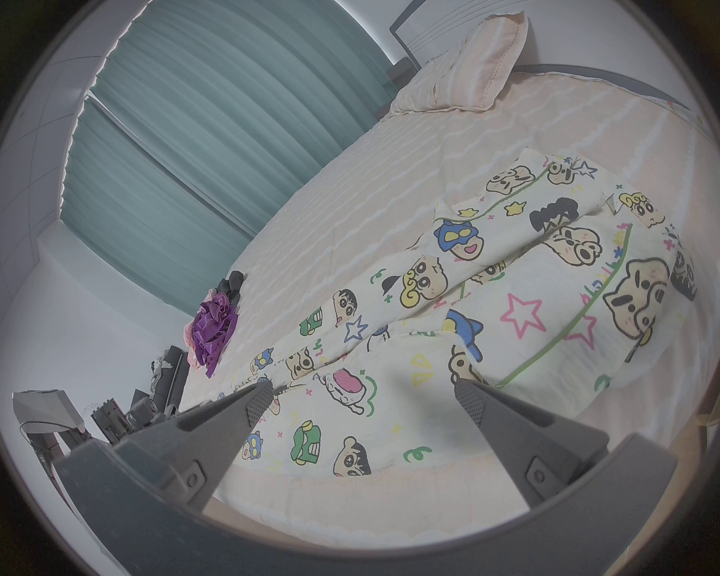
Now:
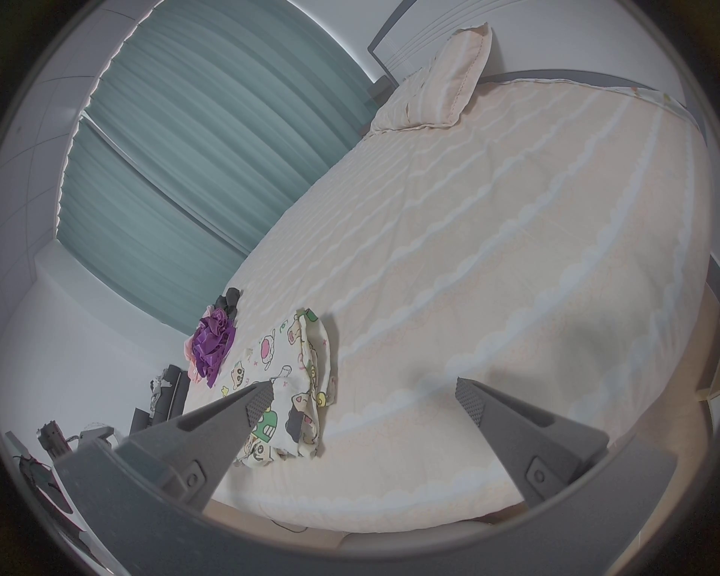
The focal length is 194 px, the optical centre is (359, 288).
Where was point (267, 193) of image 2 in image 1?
[276, 174]
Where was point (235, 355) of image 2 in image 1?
[236, 345]
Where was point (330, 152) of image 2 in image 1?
[344, 133]
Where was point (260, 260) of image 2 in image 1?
[266, 243]
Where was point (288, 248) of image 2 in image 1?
[298, 231]
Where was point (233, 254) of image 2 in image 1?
[239, 235]
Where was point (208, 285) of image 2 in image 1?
[212, 267]
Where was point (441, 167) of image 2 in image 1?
[481, 150]
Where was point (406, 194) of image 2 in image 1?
[442, 176]
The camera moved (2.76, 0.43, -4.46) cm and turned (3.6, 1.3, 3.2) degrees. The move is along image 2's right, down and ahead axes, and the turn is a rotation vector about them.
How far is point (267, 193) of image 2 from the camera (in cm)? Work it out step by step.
In image 1: (276, 174)
Lens distortion: too large to triangulate
Estimated depth ~ 136.4 cm
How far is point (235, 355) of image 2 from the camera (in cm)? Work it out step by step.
In image 1: (236, 345)
Lens distortion: too large to triangulate
Estimated depth ~ 45.6 cm
